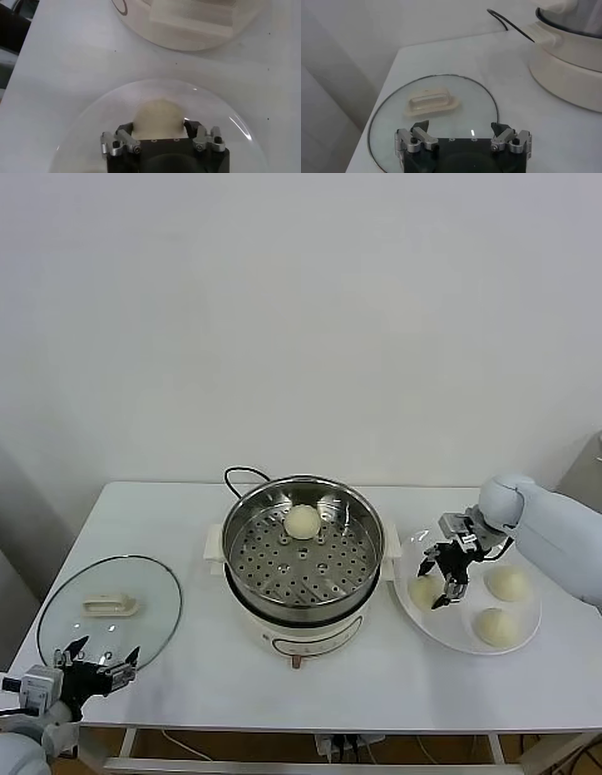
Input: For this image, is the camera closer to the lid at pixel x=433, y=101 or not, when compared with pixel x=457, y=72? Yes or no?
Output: yes
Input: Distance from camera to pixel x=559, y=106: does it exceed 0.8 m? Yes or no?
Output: no
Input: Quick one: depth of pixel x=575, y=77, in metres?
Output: 0.267 m
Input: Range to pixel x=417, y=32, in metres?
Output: 0.585 m
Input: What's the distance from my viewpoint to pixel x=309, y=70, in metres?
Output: 0.619 m
